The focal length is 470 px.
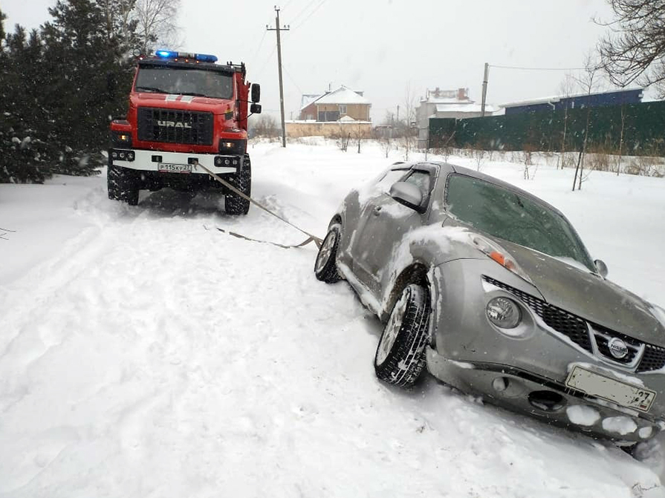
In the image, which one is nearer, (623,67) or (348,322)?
(348,322)

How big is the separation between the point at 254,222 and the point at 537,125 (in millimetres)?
22230

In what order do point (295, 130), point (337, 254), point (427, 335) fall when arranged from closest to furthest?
point (427, 335), point (337, 254), point (295, 130)

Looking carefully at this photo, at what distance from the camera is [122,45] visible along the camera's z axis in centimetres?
1339

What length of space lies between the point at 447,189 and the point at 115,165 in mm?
5956

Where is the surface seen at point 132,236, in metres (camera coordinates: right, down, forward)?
(-2.72, -0.17, 6.33)

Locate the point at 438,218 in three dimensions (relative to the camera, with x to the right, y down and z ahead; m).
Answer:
(0.76, -0.22, 3.31)

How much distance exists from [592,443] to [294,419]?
5.55 feet

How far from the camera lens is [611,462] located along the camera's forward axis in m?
2.51

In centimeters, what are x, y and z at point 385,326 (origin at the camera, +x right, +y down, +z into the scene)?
(36, 52, 316)

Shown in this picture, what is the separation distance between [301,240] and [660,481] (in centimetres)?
528

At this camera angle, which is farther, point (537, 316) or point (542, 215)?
point (542, 215)

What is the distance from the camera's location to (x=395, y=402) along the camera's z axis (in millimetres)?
2898

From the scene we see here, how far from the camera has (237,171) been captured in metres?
7.61

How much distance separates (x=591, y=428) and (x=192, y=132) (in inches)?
264

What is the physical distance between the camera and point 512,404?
2.55 meters

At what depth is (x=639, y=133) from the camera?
20.0 m

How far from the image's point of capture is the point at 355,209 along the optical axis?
15.5ft

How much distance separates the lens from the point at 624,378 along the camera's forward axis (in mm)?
2376

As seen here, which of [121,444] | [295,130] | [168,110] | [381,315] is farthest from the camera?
[295,130]

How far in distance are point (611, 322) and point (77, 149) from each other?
11.4 meters

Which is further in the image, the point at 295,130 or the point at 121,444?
the point at 295,130

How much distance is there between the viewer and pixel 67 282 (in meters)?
4.34
